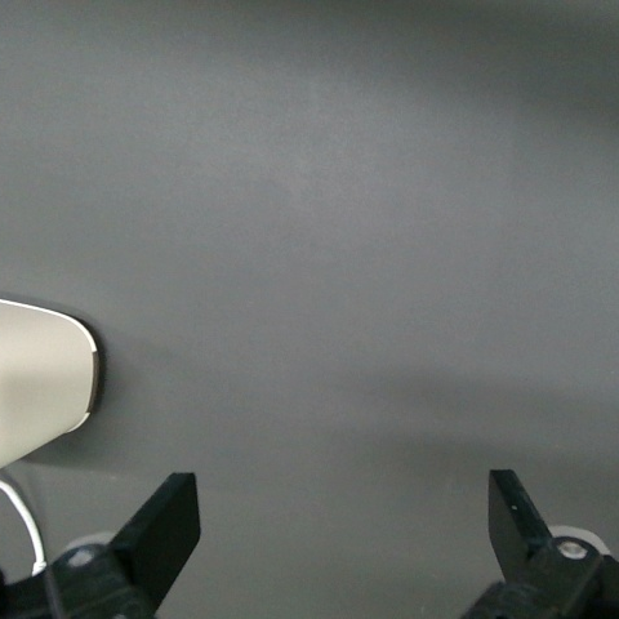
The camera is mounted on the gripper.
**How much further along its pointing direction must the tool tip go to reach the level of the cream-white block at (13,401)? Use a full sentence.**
The fingertips would come level with the cream-white block at (13,401) after a forward move of 0.255m.

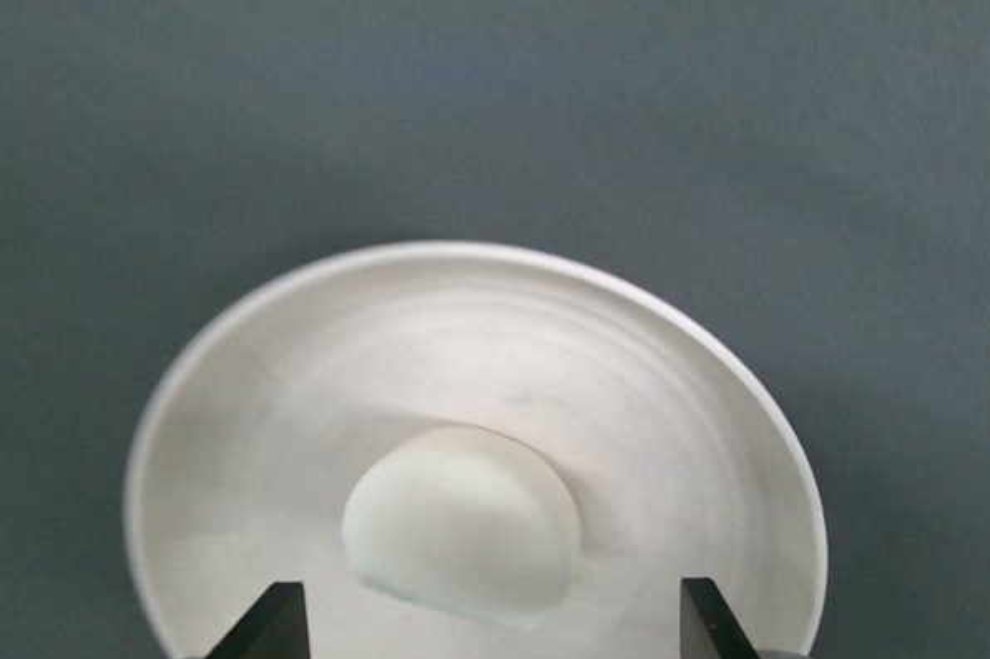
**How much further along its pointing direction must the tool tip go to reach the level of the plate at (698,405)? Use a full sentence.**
The fingertips would come level with the plate at (698,405) after a forward move of 0.020m.

